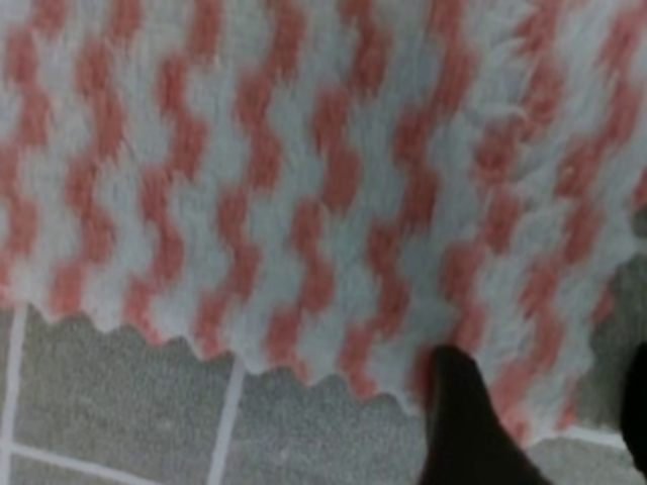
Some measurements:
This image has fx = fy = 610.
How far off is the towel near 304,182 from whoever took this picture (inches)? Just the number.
4.7
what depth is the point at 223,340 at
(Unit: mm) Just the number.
129
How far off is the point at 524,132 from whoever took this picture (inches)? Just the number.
4.4
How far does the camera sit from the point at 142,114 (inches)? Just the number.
4.7
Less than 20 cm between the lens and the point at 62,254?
yes
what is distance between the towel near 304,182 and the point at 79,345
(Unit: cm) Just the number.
6.1
